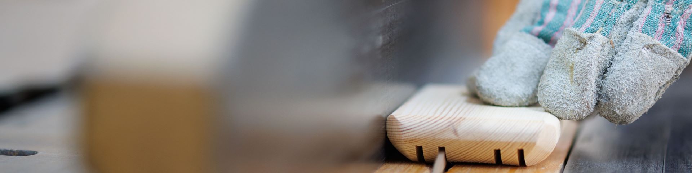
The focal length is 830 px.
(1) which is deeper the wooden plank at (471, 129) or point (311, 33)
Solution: The wooden plank at (471, 129).
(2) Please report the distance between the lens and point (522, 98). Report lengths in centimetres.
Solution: 70.4cm.
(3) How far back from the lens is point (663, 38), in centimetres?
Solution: 64.2cm.
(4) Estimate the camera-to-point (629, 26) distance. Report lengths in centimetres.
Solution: 66.1cm.
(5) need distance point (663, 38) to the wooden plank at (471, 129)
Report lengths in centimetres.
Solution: 16.3cm.
